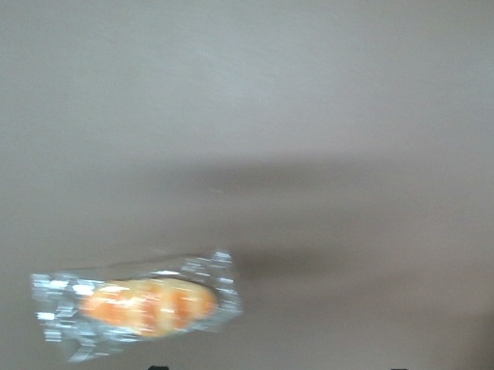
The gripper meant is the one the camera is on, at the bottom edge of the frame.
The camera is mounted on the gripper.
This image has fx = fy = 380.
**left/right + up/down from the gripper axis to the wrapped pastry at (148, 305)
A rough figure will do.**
Left by 15 centimetres / down by 6 centimetres.

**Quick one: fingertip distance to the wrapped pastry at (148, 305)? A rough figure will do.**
Roughly 27 centimetres.

